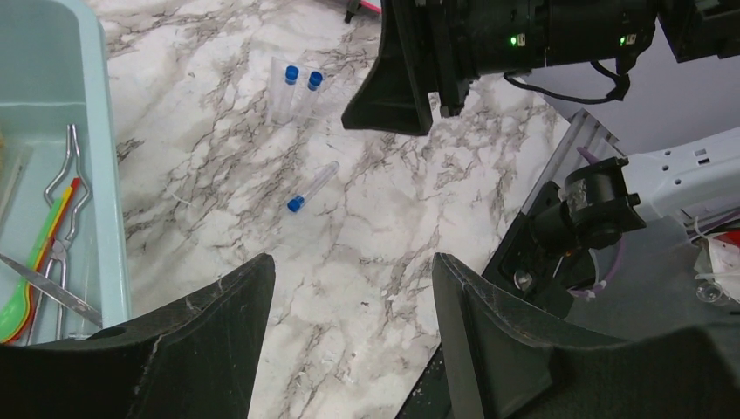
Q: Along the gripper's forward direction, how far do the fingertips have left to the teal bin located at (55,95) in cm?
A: 20.3 cm
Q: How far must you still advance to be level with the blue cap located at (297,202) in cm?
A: 19.3 cm
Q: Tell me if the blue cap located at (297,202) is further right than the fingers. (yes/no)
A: No
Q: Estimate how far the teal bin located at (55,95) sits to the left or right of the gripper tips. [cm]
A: 26.3 cm left
